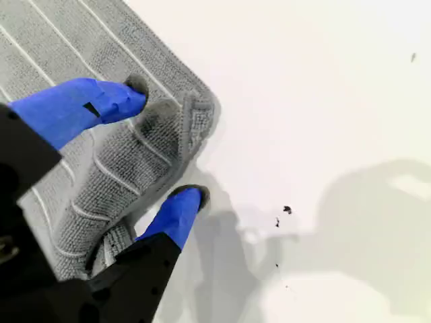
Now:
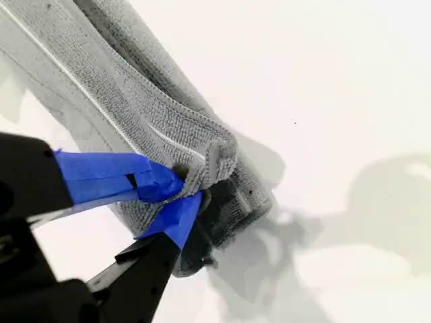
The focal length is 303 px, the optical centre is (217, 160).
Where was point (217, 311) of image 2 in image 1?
out of view
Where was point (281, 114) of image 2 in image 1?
hidden
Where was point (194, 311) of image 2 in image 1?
out of view
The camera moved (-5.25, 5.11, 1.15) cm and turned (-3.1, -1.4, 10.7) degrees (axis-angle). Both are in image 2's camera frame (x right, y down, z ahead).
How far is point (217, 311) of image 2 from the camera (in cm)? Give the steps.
Same point in image 1: out of view, so can't triangulate
Estimated depth ~ 21.7 cm
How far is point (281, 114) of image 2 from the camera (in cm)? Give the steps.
Same point in image 1: hidden, so can't triangulate
Estimated depth ~ 16.2 cm
